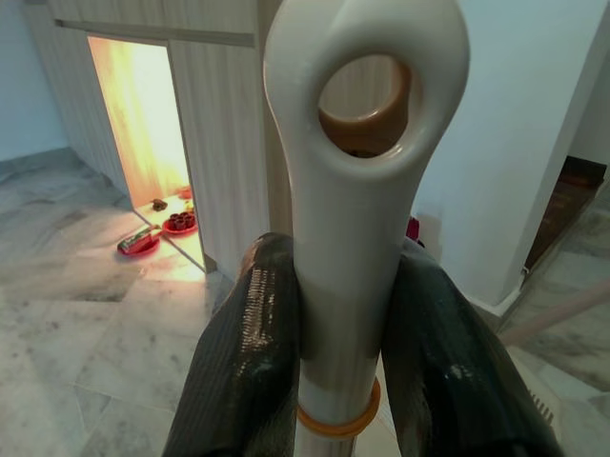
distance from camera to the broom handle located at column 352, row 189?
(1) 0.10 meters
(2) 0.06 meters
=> 2
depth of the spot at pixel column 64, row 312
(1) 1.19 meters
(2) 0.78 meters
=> 1
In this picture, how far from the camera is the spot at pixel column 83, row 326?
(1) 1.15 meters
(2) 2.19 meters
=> 1
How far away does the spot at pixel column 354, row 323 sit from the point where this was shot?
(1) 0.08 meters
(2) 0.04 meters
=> 1
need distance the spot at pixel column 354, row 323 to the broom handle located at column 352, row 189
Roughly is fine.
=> 0.03 meters
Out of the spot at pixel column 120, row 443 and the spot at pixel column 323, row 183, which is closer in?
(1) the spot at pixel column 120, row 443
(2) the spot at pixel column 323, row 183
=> 2
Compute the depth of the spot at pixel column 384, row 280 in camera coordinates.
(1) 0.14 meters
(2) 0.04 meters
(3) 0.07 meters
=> 3
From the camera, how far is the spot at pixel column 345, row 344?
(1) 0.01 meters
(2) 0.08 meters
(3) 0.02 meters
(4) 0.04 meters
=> 2
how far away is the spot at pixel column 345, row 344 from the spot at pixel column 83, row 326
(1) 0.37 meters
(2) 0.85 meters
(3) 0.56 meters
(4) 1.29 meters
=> 4
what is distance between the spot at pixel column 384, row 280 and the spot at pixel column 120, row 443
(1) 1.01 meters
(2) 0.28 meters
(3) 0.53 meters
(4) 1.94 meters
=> 1
